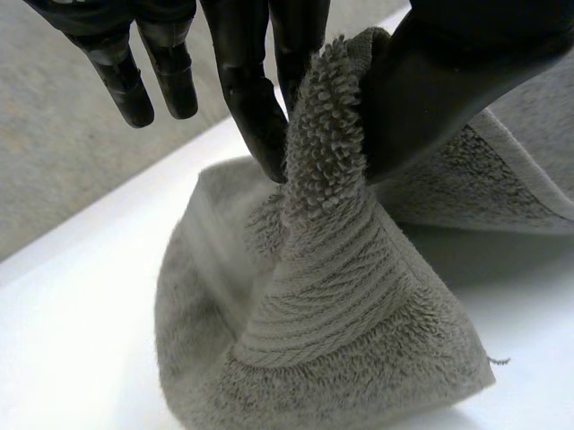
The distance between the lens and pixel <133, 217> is 53 cm.
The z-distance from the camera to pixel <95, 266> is 45 cm.
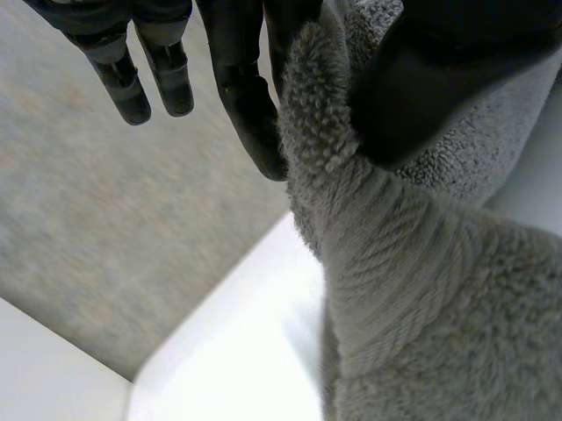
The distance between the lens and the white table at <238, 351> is 44 cm.
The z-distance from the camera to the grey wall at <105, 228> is 60 cm.
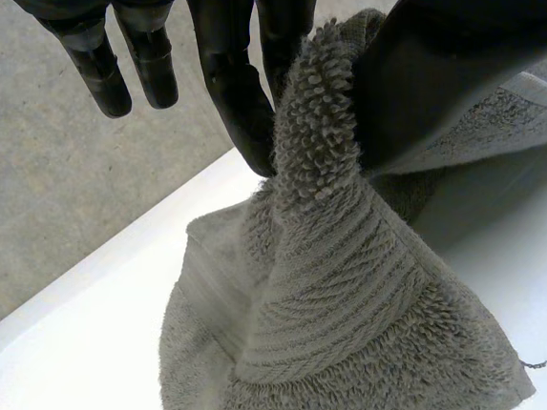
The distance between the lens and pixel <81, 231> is 65 cm.
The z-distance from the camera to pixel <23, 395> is 39 cm.
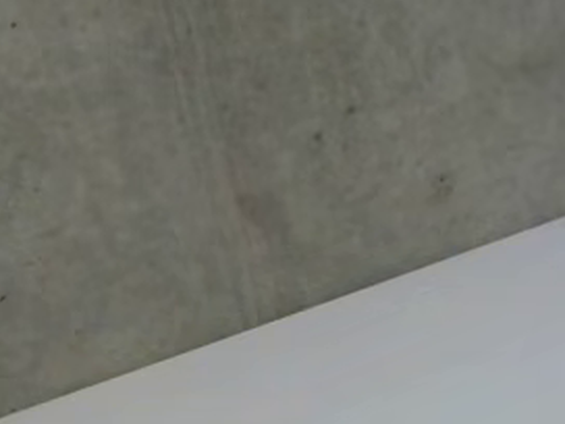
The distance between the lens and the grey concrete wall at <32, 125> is 65 cm.
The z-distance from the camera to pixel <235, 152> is 72 cm.
